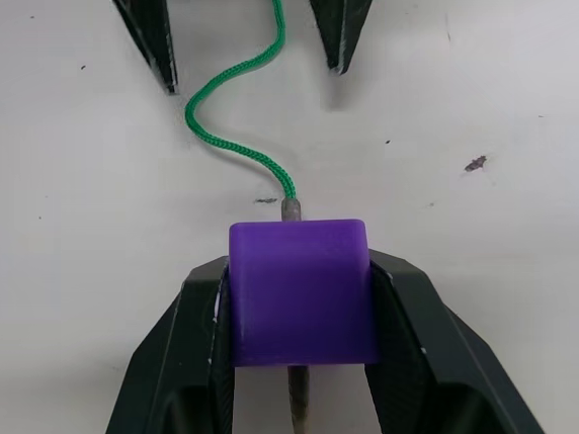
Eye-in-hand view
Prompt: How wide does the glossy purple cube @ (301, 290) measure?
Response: I'd say 2.8 cm.

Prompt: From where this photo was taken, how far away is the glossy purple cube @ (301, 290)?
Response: Roughly 7.8 cm from the viewpoint.

